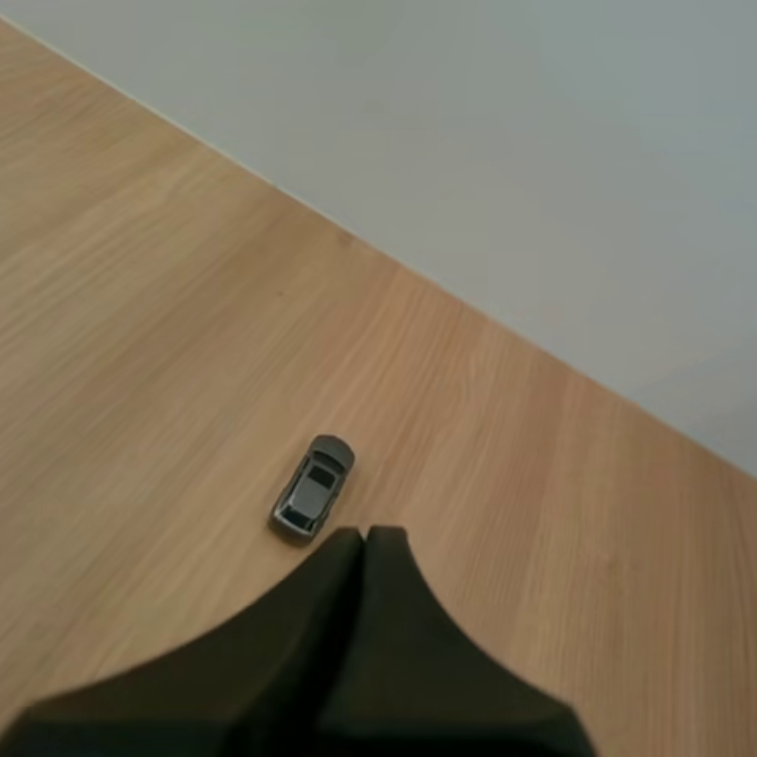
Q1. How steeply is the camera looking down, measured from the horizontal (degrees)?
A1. 46 degrees

